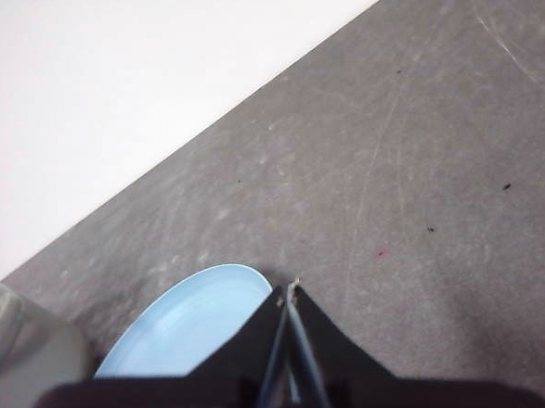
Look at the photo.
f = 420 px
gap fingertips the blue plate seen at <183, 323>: 26.1 centimeters.
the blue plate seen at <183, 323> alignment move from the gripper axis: Left: 9.1 centimeters, then down: 14.9 centimeters.
